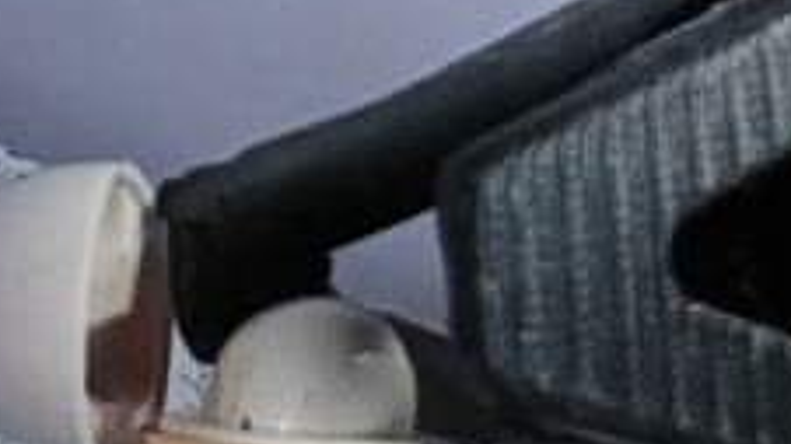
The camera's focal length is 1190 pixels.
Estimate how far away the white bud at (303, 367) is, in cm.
8.5
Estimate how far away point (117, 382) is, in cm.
7.8
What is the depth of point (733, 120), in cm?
7.7
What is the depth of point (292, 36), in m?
0.765
